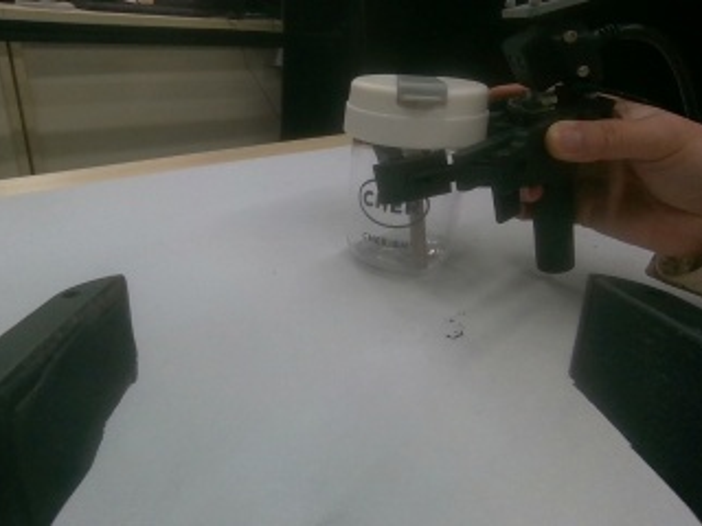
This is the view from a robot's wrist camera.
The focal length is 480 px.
Would the white lid make it through a 9cm-wide passage? Return JSON. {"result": true}
Estimate how far from the lens the white lid is. (in centimetres) Return JSON. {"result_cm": 25.2}
length the white lid please
(in centimetres) Return JSON. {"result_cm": 7.7}
